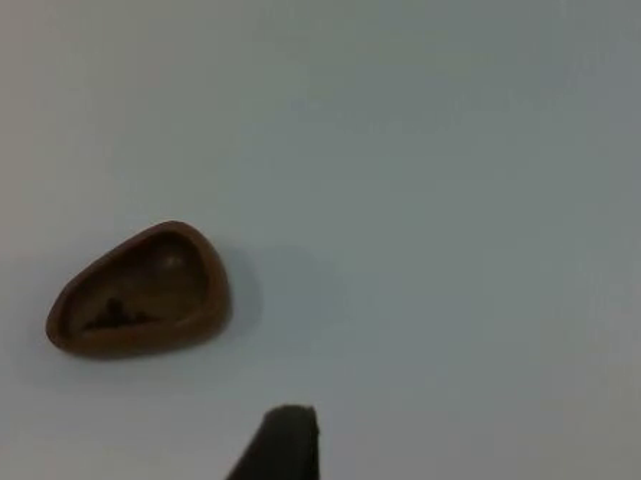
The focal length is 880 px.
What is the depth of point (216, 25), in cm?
64.0
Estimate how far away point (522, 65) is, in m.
0.589
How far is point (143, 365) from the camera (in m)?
0.455
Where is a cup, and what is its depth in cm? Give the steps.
Pixel: (140, 290)
Edge pixels: (48, 316), (225, 272)
Span in the image = √((225 − 48)² + (316 − 272)²) = 182 px
Actual span ≈ 9.3 cm
Distance from the camera = focal length × actual span ÷ span in the image = 880 × 9.3 ÷ 182 = 45.0 cm
